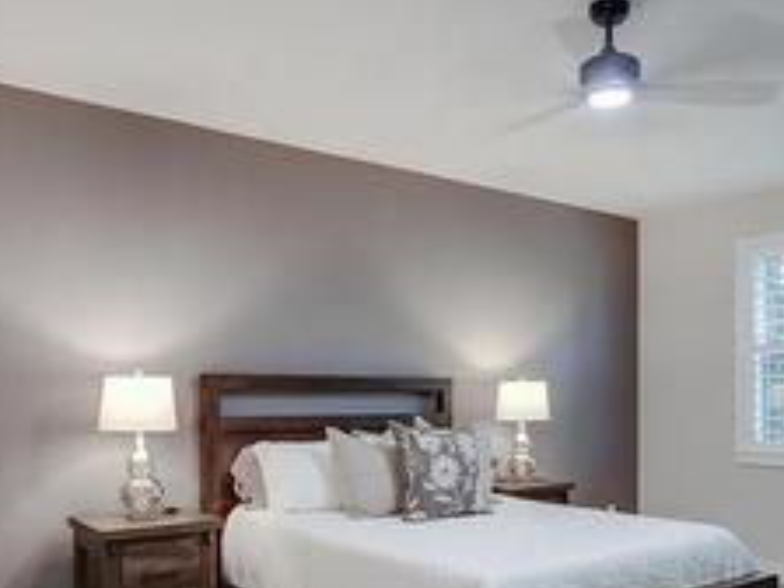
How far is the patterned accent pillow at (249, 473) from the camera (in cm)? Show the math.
Endpoints: (244, 446), (254, 508)
True size ≈ 31.4 cm
Size in pixels = sqrt((254 - 244)^2 + (508 - 446)^2) = 63 px
Focal length ≈ 800 px
Distance = focal length * true size / size in pixels = 800 * 31.4 / 63 = 398.7 cm
